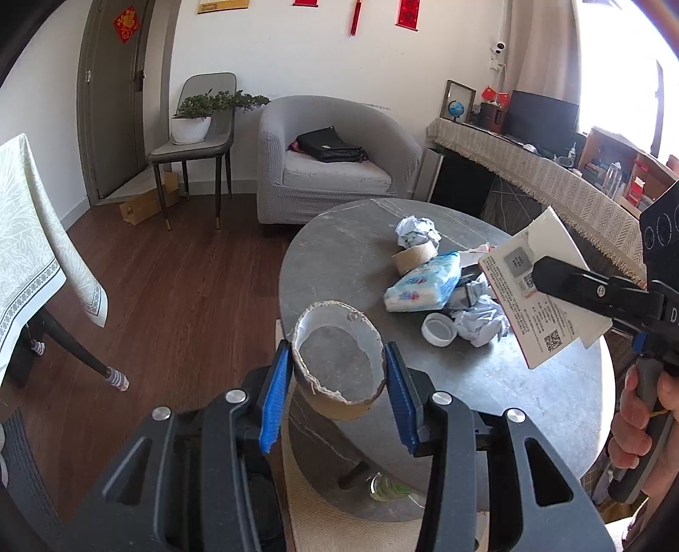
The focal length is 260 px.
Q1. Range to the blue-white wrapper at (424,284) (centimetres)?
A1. 20.5 cm.

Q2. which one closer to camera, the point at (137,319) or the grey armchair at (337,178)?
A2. The point at (137,319).

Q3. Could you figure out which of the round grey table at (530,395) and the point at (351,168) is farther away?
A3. The point at (351,168).

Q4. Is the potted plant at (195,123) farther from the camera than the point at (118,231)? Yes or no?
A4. No.

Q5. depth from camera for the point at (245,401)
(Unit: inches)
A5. 2.9 in.

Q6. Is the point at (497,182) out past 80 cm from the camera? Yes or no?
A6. Yes.

